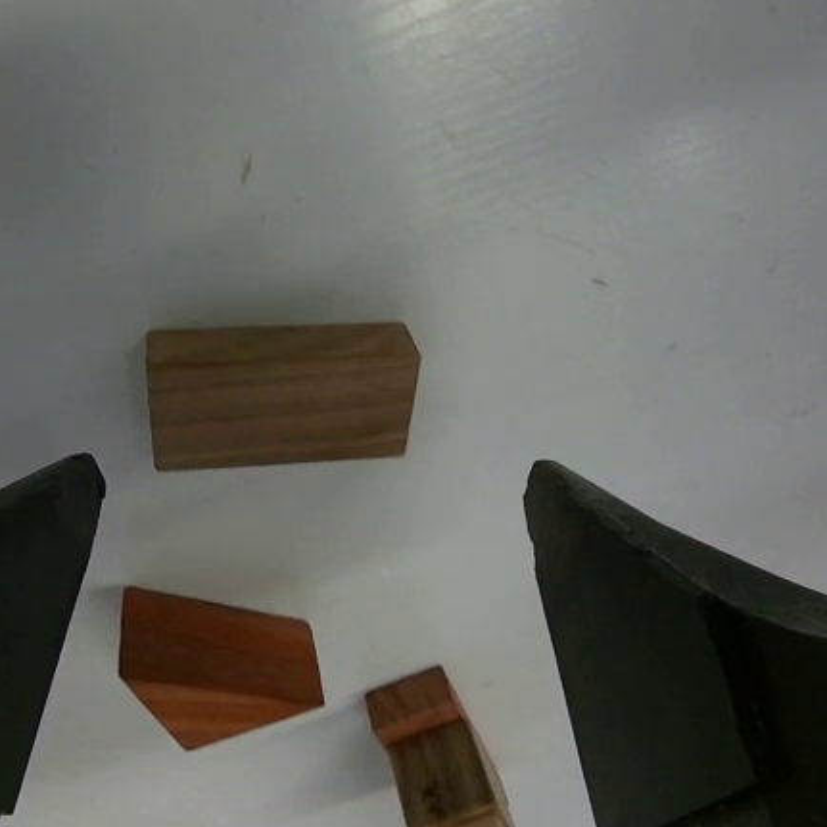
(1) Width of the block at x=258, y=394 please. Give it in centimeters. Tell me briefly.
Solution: The block at x=258, y=394: about 3.2cm.
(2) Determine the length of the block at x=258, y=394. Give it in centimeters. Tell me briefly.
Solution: close to 5.8cm
